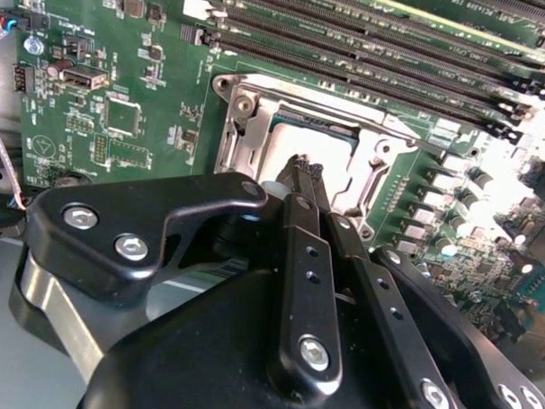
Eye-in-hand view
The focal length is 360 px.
Depth of point (x=247, y=223) from the viewer? [millimeters] Number only.
=> 109
Depth of point (x=286, y=237) from the viewer? [millimeters] Number only.
=> 96
Depth of point (x=347, y=330) from the viewer? [millimeters] Number only.
=> 83
Depth of point (x=13, y=210) from the viewer? [millimeters] Number only.
=> 214
Depth of point (x=281, y=49) from the viewer? [millimeters] Number only.
=> 154
